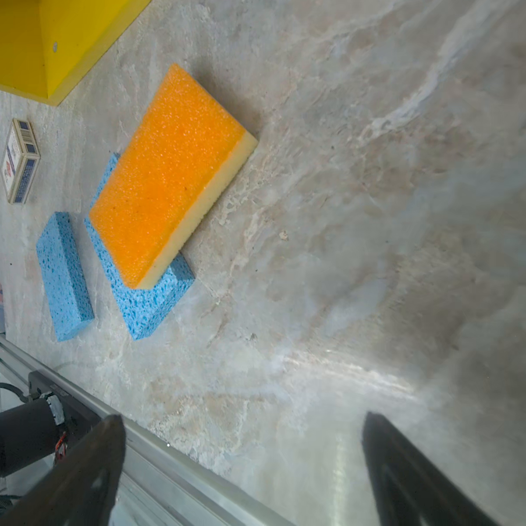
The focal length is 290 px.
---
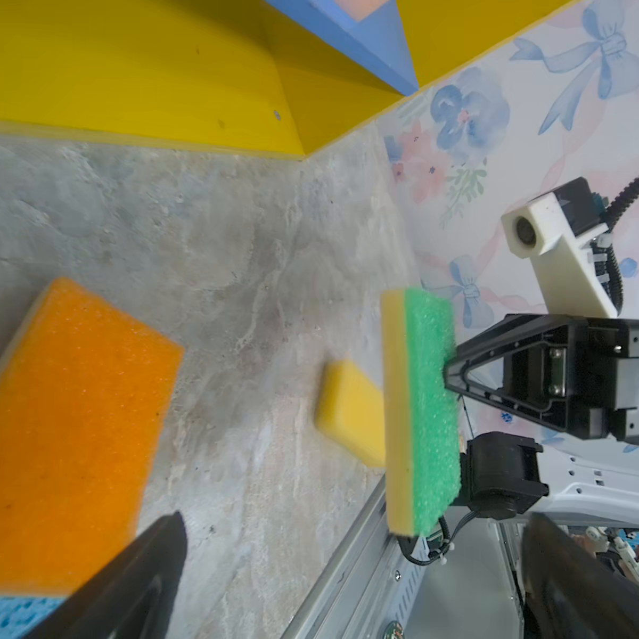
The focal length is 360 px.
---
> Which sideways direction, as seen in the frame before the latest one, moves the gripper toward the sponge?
left
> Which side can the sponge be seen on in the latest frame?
right
